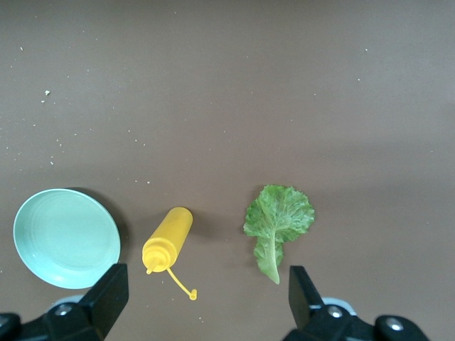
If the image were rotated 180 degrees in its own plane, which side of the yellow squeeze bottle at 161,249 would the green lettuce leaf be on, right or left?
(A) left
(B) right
(A) left
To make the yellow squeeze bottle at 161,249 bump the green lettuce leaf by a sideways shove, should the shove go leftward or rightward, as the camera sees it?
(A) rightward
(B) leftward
(A) rightward
